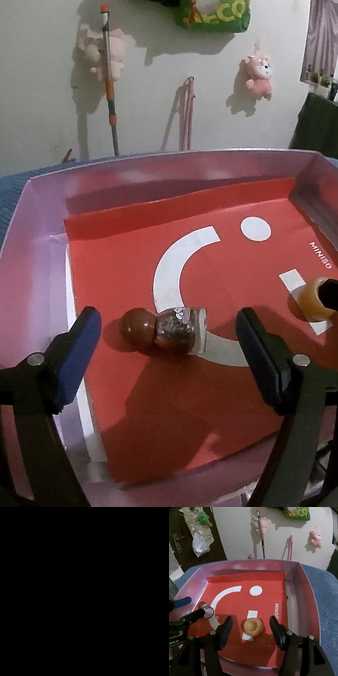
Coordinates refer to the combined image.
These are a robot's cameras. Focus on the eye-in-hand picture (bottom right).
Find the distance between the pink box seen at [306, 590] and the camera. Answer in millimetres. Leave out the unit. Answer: 119
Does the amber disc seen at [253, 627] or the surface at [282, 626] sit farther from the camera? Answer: amber disc seen at [253, 627]
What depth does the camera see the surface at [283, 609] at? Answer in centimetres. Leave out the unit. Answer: 15.9
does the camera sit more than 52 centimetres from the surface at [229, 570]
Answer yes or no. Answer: no
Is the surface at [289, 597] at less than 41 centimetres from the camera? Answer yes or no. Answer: yes
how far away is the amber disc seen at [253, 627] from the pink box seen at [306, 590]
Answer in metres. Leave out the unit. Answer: 0.116
